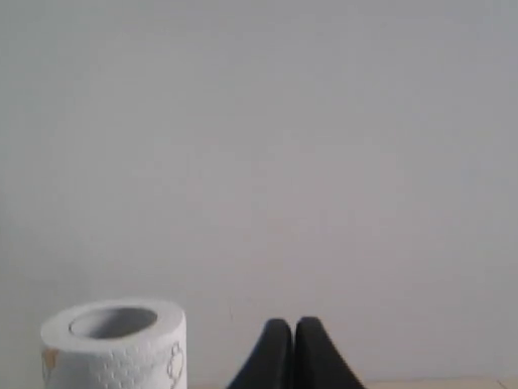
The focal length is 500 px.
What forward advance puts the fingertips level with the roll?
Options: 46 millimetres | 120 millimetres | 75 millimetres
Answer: 120 millimetres
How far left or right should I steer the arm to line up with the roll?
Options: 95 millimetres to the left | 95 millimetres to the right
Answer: 95 millimetres to the left
